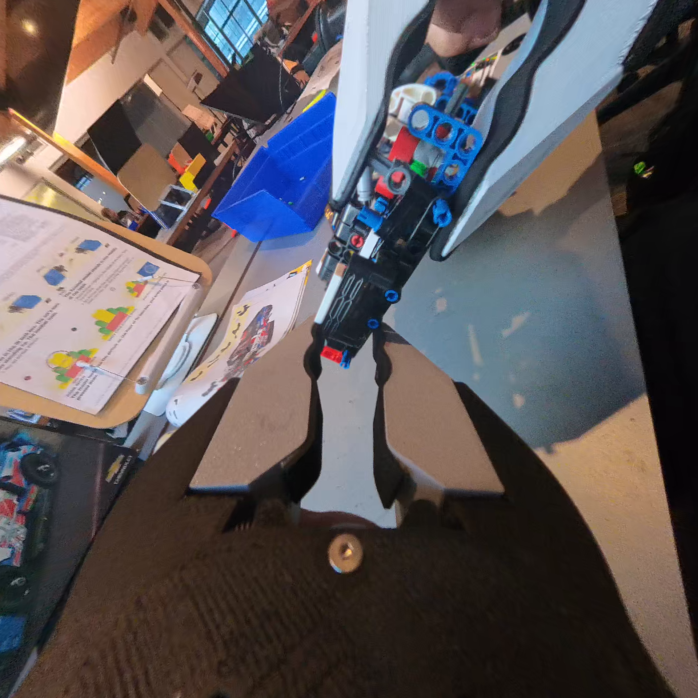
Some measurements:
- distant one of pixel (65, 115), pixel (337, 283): Pixel (65, 115)
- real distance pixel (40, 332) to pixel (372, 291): 56.7cm
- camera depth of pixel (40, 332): 43.4cm
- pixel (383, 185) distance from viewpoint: 9.3cm
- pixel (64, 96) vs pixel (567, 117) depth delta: 471.7cm
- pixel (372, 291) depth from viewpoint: 11.2cm
